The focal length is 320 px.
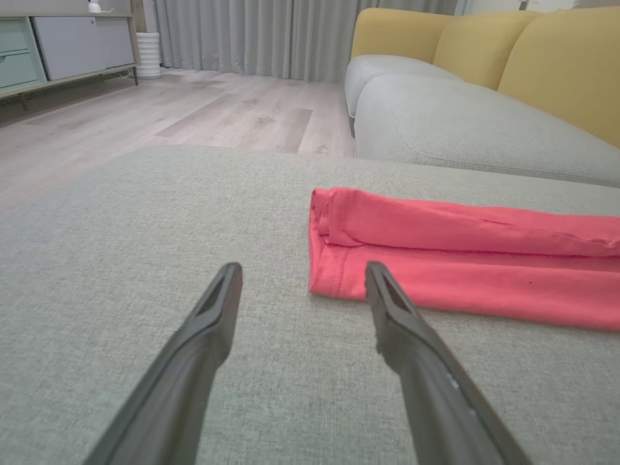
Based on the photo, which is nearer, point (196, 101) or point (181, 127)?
point (181, 127)

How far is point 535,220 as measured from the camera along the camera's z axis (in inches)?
9.93

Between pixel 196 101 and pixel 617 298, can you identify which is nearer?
pixel 617 298

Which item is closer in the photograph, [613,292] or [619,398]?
[619,398]

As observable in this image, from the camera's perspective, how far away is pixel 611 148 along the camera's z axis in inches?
27.62

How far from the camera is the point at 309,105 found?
239.0 centimetres

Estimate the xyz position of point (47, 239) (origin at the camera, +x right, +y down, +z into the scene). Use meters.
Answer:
(-0.203, 0.006, 0.235)

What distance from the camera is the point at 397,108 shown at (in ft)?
2.88

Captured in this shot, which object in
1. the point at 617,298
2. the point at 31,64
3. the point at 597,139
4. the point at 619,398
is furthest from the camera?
the point at 31,64

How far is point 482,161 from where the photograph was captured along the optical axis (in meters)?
0.59

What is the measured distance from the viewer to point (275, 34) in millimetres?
3229

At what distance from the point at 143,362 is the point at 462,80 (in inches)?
76.99

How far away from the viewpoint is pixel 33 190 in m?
1.02

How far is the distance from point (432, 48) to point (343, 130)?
3.829 ft

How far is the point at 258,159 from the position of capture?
402mm

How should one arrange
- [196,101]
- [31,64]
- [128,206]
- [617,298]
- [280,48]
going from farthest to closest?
[280,48] > [196,101] > [31,64] > [128,206] > [617,298]

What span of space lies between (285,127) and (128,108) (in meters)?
0.99

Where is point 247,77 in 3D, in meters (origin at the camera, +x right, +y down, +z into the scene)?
(-0.643, -1.602, 3.309)

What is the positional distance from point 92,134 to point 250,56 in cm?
234.1

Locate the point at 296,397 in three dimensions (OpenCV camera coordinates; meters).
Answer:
(-0.007, 0.079, 0.148)

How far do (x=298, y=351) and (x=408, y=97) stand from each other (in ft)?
3.13

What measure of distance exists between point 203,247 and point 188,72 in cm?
367.9

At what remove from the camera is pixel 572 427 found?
0.470ft
